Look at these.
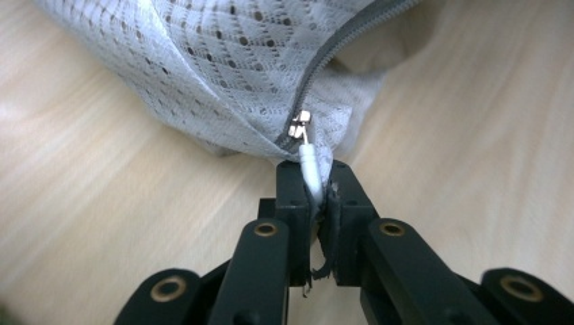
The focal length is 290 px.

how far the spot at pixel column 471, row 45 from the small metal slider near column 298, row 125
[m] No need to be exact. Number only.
0.11

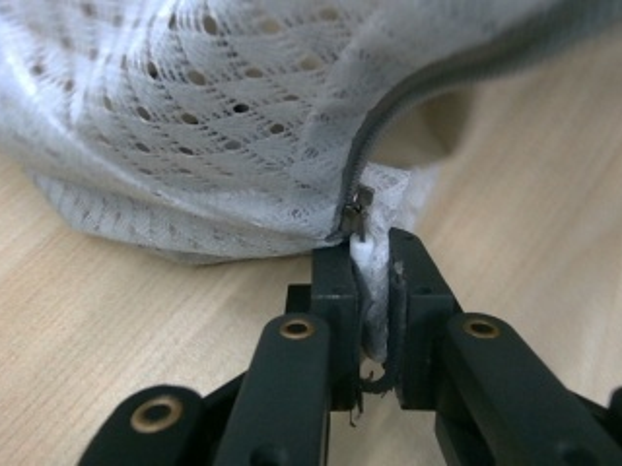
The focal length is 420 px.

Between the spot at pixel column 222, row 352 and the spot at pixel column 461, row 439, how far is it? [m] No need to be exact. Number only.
0.06

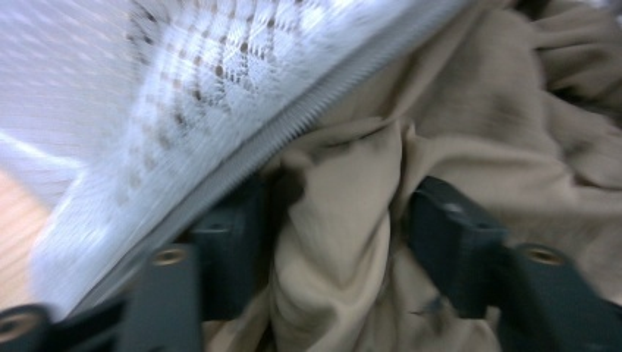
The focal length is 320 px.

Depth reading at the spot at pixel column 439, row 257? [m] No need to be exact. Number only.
0.08

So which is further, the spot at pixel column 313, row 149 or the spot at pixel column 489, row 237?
spot at pixel column 313, row 149

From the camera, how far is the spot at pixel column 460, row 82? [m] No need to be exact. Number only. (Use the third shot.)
0.11

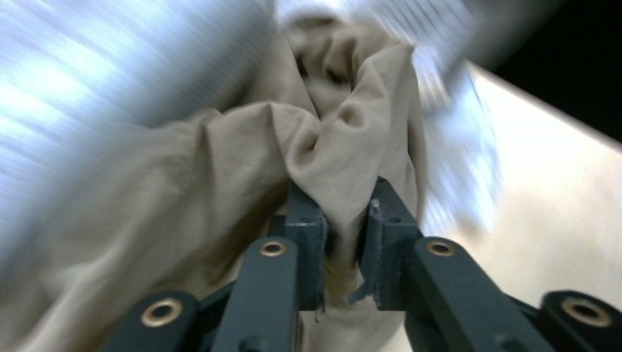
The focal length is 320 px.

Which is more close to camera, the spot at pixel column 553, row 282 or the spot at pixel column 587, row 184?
spot at pixel column 553, row 282

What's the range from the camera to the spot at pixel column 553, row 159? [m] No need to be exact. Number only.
0.26

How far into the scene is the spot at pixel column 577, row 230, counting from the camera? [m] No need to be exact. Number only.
0.22

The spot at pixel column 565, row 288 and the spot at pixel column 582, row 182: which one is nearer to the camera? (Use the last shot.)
spot at pixel column 565, row 288

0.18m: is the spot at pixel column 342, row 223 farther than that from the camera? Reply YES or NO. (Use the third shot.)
NO

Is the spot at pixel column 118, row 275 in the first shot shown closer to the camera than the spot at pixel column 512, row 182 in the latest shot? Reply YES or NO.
YES

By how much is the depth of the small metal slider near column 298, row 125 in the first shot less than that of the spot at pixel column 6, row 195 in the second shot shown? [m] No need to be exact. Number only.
0.03

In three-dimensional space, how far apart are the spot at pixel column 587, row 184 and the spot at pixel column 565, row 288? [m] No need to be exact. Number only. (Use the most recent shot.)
0.11

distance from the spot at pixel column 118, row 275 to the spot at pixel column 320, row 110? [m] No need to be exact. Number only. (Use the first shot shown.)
0.10

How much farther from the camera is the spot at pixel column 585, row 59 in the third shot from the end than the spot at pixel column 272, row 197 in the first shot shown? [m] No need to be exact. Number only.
0.04

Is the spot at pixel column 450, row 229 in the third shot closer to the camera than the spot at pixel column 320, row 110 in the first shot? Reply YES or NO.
YES

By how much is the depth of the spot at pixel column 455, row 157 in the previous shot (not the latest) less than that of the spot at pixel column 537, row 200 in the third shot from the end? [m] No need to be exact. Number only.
0.02

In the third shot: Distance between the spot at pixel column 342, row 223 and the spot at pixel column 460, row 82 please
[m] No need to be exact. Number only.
0.07

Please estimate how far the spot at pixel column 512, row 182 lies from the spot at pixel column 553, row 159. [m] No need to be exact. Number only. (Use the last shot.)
0.06

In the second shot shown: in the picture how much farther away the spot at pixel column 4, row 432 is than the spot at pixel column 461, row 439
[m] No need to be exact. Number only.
0.03

